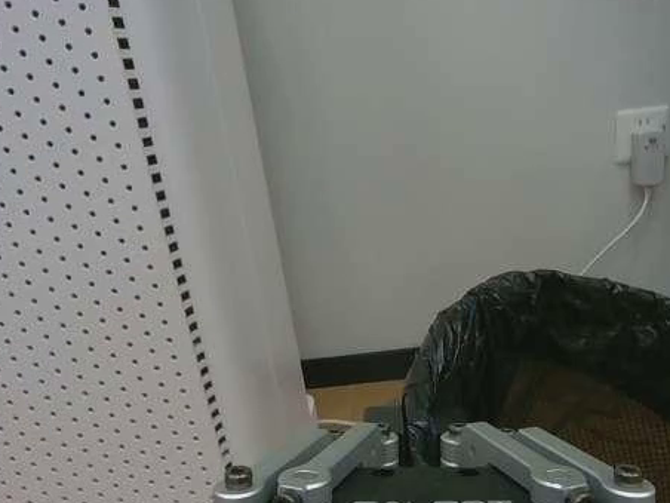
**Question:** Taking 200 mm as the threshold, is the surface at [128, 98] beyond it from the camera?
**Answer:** Yes

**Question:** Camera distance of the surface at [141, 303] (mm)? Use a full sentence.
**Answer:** The distance from the camera to the surface at [141, 303] comes out to 488 mm.

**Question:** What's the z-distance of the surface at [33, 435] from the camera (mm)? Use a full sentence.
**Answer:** In this image, the depth of the surface at [33, 435] is roughly 529 mm.

